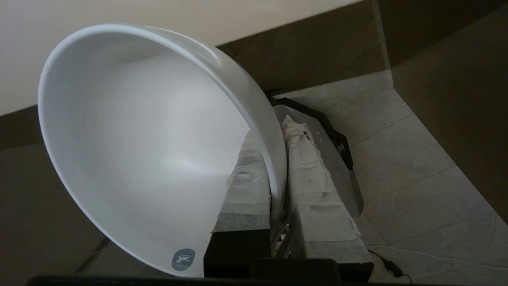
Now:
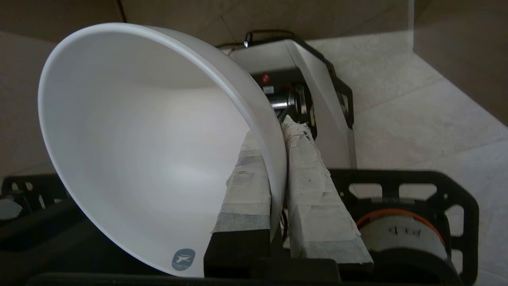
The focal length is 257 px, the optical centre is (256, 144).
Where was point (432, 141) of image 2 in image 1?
[427, 161]
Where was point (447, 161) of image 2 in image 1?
[444, 176]
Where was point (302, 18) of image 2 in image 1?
[286, 72]
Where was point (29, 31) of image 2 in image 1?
[34, 136]
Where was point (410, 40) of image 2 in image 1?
[389, 78]
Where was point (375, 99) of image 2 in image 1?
[367, 132]
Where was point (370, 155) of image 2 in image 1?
[372, 181]
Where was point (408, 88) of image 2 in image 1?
[396, 119]
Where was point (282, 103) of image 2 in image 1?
hidden
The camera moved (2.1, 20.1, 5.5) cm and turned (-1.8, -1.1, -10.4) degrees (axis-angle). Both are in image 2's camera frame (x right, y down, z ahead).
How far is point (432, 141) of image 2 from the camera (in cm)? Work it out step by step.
In image 1: (427, 161)
Lens distortion: small
With the camera's turn undone = (427, 161) rotated by (1.8, 1.1, 10.4) degrees = (428, 184)
Parallax in y = 184 − 141 = 43 px
Pixels from centre = 184 − 144 = 40 px
Depth = (focal length × move down − pixels from centre × move ahead) / parallax = (257 × 20.1 − 40 × 5.5) / 43 = (5165.7 − 220) / 43 = 4945.7 / 43 = 115.0 cm
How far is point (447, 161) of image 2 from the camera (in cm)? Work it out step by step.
In image 1: (444, 176)
Lens distortion: small
With the camera's turn undone = (444, 176) rotated by (1.8, 1.1, 10.4) degrees = (442, 202)
Parallax in y = 202 − 161 = 41 px
Pixels from centre = 202 − 144 = 58 px
Depth = (focal length × move down − pixels from centre × move ahead) / parallax = (257 × 20.1 − 58 × 5.5) / 41 = (5165.7 − 319) / 41 = 4846.7 / 41 = 118.2 cm
